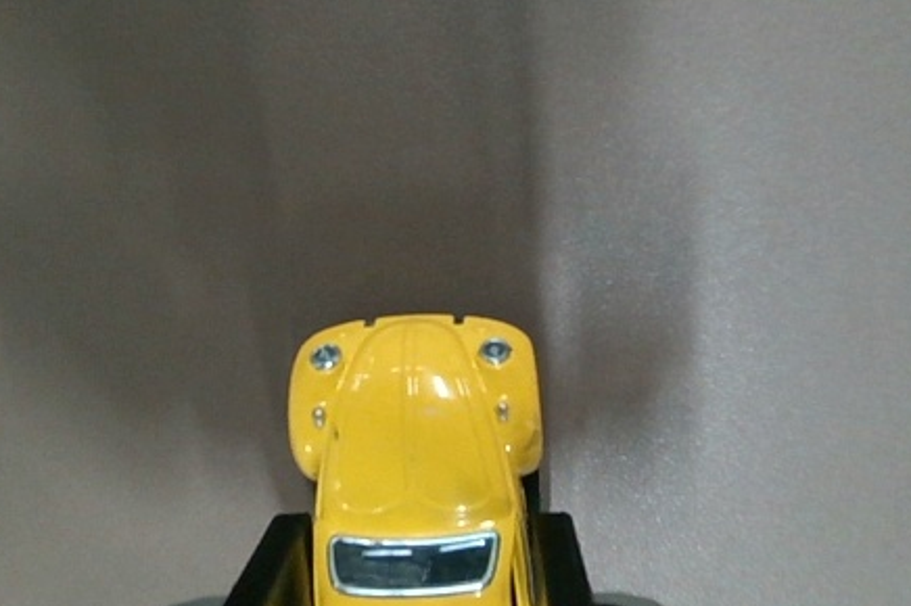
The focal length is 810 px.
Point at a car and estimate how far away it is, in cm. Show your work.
Position in the image: (412, 579)
Edges: (314, 539), (529, 531)
Apparent size = sqrt((529 - 314)**2 + (539 - 531)**2) = 215 px
Physical size ~ 3.6 cm
Depth = focal length * physical size / apparent size = 810 * 3.6 / 215 = 13.6 cm
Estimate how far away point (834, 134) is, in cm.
15.6
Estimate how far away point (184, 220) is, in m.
0.162
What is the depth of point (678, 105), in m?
0.156
